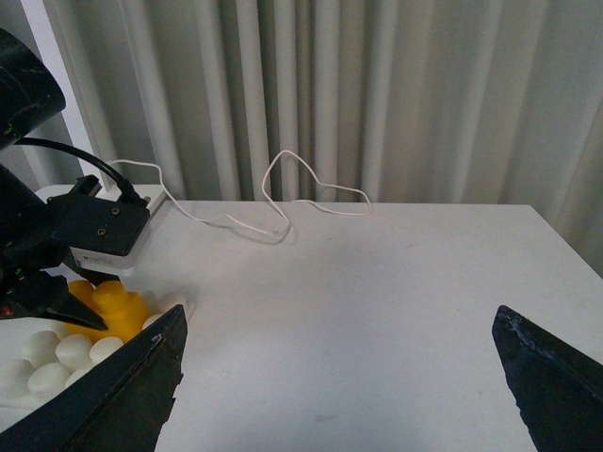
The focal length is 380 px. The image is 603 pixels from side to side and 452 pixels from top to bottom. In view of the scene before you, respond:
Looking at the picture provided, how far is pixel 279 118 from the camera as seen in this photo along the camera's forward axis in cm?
54.7

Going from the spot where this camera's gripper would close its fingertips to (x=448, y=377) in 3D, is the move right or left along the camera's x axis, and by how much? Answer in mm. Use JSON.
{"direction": "right", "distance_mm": 116}

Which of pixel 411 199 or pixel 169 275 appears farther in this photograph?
pixel 411 199

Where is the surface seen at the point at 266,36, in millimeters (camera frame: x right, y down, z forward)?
(-49, -266, 509)

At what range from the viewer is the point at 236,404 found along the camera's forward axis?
0.295 m

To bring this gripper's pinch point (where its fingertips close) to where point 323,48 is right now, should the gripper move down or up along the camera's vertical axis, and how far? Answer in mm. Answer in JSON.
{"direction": "up", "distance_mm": 264}

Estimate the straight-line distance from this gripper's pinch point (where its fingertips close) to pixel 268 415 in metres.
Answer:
0.225

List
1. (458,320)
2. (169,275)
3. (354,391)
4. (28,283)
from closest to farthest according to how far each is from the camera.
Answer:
(28,283) < (354,391) < (458,320) < (169,275)

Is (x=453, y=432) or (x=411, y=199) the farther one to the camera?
(x=411, y=199)

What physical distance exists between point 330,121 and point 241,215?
18.8 centimetres

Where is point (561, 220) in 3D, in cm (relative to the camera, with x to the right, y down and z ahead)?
(42.0, -1.6, 60.2)

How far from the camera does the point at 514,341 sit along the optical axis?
0.090 meters

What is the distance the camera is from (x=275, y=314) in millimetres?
382

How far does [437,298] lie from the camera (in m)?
0.398

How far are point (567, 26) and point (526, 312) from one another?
395 mm

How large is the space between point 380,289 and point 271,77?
33.4 centimetres

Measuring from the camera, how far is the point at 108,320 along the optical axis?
11.82 inches

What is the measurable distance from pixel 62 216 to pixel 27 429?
0.226 metres

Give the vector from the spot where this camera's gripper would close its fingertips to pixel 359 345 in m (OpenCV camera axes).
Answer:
(0.045, 0.083, 0.245)

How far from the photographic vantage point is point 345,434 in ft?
0.897

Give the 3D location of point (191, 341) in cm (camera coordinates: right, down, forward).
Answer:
(-10.3, 10.4, 35.1)

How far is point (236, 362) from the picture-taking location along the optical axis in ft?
1.084

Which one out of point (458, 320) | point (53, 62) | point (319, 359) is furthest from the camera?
point (53, 62)

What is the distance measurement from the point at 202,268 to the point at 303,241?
134mm

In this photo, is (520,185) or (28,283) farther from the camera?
(520,185)

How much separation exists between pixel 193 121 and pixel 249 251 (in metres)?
0.255

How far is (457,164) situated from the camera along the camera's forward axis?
584 millimetres
